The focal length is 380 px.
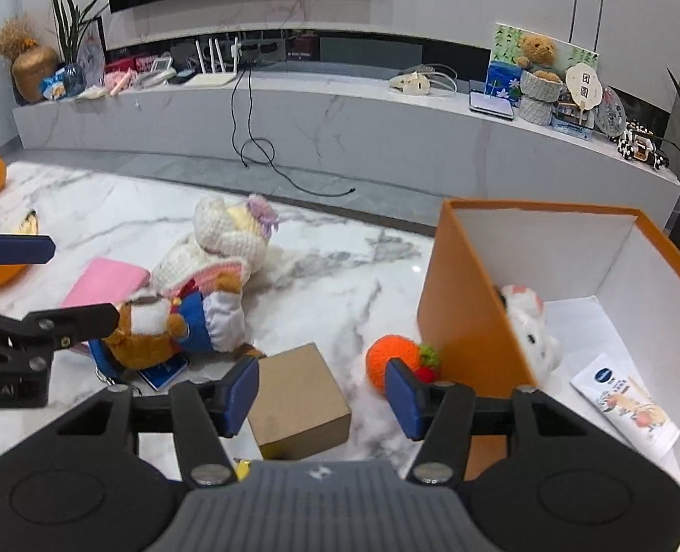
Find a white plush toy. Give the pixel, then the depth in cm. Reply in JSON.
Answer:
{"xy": [531, 334], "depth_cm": 22.1}

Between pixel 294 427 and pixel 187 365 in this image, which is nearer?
pixel 294 427

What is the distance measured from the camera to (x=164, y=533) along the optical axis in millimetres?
39

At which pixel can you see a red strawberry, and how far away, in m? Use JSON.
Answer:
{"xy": [431, 359], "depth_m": 0.253}

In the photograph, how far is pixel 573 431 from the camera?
6.8 centimetres

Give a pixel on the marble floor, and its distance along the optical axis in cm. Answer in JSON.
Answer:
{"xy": [340, 258], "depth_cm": 38.0}

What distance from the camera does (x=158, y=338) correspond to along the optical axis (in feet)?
0.791

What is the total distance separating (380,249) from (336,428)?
0.713 feet

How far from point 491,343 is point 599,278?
0.241 metres

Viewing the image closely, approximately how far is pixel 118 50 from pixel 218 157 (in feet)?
3.198

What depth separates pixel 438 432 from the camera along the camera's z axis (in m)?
0.072

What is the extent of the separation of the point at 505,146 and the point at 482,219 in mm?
986

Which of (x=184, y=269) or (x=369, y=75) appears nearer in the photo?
(x=184, y=269)

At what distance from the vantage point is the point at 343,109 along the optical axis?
1.158 m

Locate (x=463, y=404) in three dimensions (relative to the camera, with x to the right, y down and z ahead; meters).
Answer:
(0.030, 0.031, 0.085)

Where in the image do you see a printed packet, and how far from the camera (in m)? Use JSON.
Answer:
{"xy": [627, 405], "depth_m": 0.228}

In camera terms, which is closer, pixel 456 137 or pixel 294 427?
pixel 294 427

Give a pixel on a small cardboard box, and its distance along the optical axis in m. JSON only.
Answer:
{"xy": [299, 400], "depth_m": 0.214}

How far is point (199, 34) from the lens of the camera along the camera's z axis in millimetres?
1326

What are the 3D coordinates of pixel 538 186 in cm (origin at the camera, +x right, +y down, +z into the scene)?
(66.3, -29.5, 111.3)

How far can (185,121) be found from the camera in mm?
1350

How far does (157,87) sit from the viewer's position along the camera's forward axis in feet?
4.333

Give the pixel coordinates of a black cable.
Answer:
(276, 170)
